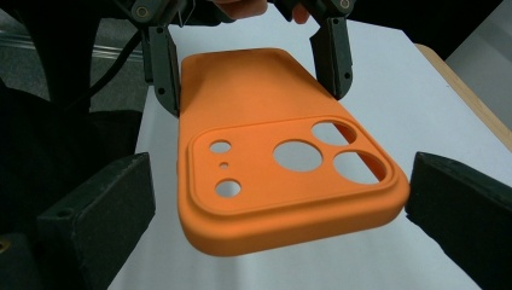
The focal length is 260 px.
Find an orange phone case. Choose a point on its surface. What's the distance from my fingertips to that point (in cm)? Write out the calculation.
Where the fingertips would meet: pixel (276, 160), depth ≈ 11.2 cm
Orange phone case: pixel (256, 102), depth ≈ 10.4 cm
Forward = object depth - fingertip depth = 10.4 - 11.2 = -0.8 cm
Right of the fingertips ≈ -0.8 cm
Down from the fingertips ≈ -2.3 cm
Straight-line distance = √(forward² + right² + down²) = √((-0.8)² + (-0.8)² + (-2.3)²) = 2.6 cm
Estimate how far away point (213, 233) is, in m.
0.06
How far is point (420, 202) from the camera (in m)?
0.10
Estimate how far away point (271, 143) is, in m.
0.08
